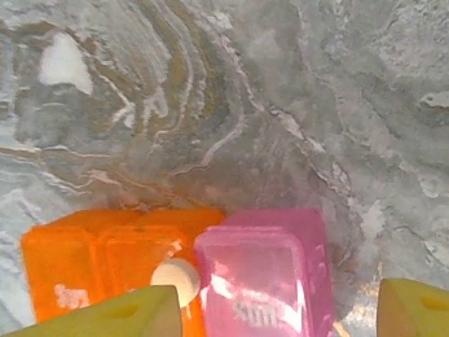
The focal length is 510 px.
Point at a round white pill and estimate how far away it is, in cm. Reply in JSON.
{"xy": [177, 272], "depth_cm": 11.8}
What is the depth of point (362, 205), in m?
0.13
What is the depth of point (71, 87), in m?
0.16
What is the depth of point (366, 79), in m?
0.12
